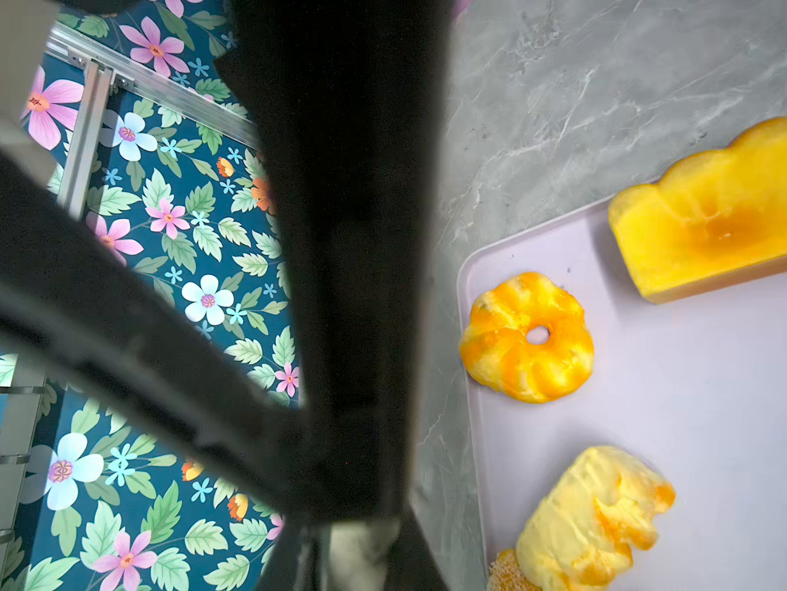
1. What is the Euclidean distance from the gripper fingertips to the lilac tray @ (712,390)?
~10.3 in
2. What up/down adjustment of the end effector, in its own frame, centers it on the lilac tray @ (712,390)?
2.3 in down
